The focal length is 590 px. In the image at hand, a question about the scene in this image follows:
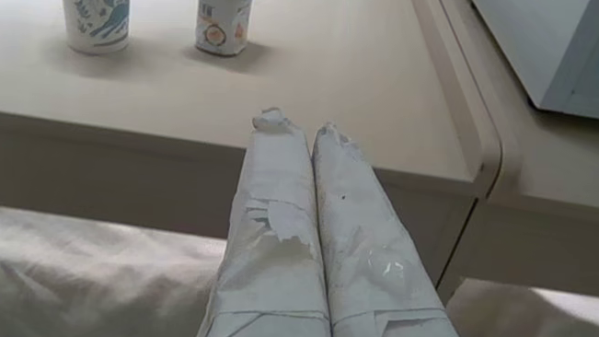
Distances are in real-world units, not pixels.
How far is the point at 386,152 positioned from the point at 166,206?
0.180m

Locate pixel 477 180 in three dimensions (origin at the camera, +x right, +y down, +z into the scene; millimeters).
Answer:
(130, 9, 452)

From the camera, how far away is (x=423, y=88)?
1.840ft

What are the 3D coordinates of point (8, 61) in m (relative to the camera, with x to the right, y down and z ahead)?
(-0.241, -0.089, 0.484)

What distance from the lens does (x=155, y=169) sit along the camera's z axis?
0.455 meters

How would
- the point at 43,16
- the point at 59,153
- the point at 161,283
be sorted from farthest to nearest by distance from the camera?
the point at 161,283 > the point at 43,16 > the point at 59,153

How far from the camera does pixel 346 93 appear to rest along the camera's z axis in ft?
1.743

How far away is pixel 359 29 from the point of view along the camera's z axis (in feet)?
2.124

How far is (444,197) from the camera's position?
0.467 m

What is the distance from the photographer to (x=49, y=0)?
1.933 ft

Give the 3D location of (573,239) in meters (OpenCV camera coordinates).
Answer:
(0.216, 0.057, 0.488)

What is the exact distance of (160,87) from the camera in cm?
49.0

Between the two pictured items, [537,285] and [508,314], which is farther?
[508,314]

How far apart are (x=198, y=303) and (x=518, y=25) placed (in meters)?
0.462

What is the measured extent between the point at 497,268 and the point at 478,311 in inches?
12.20

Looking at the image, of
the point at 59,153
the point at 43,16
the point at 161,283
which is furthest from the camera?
the point at 161,283

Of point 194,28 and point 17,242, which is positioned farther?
point 17,242

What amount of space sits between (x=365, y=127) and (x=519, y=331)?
42.5 cm

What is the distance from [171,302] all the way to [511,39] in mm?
477

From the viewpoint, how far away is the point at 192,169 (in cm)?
45.4

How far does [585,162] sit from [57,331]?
615mm

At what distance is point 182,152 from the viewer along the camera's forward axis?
17.47 inches

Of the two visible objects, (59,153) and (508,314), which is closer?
(59,153)
